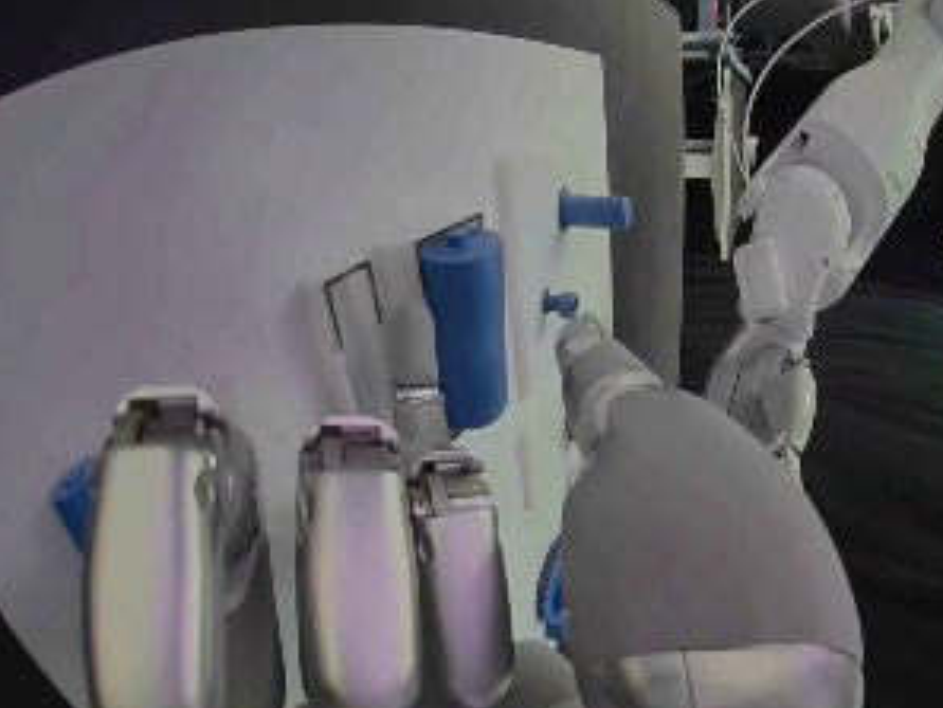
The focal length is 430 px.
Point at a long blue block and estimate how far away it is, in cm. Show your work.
Location: (471, 312)
Opposite edges: (436, 332), (505, 320)
Apparent size = √((505 - 436)² + (332 - 320)²) = 70 px
Actual size ≈ 2.6 cm
Distance = focal length × actual size / apparent size = 430 × 2.6 / 70 = 16.0 cm
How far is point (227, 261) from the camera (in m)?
0.103
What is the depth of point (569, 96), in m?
0.256
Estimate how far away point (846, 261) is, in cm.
28.4
